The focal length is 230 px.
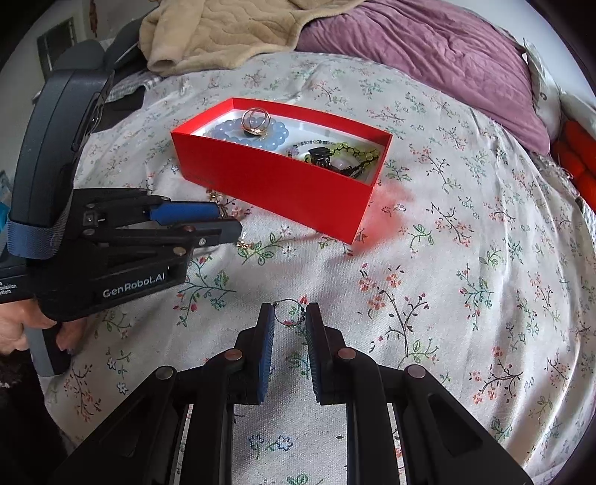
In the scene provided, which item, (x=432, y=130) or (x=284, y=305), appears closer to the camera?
(x=284, y=305)

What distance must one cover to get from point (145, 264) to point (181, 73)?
687 mm

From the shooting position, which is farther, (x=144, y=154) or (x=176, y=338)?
(x=144, y=154)

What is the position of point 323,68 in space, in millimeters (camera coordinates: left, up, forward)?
(-61, 347, 328)

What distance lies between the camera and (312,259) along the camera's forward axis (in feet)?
0.531

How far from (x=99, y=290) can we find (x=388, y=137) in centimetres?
23.5

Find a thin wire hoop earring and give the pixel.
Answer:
[288, 311]

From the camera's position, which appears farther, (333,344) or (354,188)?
(354,188)

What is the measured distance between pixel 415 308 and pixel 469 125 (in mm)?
362

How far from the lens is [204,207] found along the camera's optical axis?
0.169 m

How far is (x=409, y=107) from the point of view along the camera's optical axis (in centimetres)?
28.8

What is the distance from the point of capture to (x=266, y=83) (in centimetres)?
35.1

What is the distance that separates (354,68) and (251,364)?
501 mm

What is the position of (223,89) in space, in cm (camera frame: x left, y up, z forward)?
(14.2, 33.8, 37.4)

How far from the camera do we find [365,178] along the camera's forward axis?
0.503 feet

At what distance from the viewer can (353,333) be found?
0.131m

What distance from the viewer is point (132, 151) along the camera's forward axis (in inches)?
9.88

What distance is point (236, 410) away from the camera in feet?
0.348
